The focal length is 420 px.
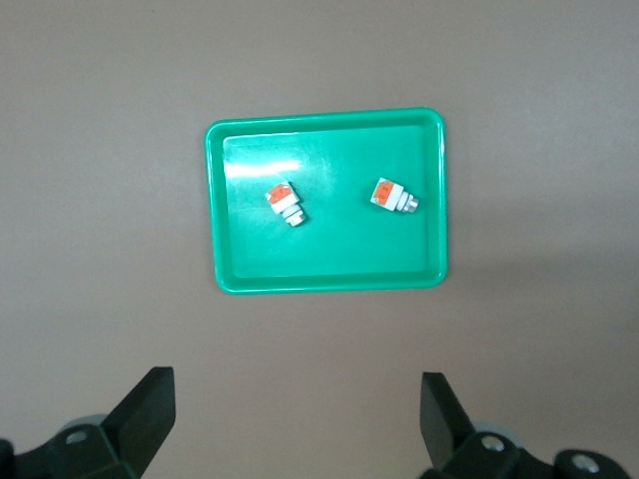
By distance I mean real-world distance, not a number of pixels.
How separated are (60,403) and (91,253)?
0.260 meters

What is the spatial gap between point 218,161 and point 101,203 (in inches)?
7.78

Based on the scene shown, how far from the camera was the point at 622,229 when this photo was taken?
599 millimetres

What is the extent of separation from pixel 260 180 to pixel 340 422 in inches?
15.67

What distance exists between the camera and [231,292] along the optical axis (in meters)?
0.623

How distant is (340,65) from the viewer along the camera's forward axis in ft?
1.948

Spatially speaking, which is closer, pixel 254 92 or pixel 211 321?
pixel 254 92

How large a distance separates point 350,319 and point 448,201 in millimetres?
228

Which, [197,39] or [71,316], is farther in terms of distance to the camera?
[71,316]

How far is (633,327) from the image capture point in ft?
2.020

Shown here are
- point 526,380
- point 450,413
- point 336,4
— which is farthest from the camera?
point 526,380

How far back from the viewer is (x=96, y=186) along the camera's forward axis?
2.089 ft

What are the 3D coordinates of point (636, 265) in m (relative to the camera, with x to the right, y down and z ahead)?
(0.465, 0.038, 0.604)

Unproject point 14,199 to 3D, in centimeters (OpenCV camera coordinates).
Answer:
(-47.1, -6.2, 64.7)

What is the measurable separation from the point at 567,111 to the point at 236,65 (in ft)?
1.559

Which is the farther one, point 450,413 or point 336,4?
point 336,4

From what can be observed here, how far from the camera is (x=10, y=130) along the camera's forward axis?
0.634 meters

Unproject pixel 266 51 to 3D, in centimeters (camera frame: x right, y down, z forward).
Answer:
(-7.6, -26.9, 59.7)

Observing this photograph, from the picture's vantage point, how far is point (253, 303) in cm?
64.6

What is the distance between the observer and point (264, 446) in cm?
67.5

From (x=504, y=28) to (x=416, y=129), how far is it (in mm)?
181

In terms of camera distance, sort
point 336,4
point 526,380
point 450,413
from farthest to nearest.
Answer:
1. point 526,380
2. point 336,4
3. point 450,413

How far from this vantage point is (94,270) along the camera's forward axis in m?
0.654
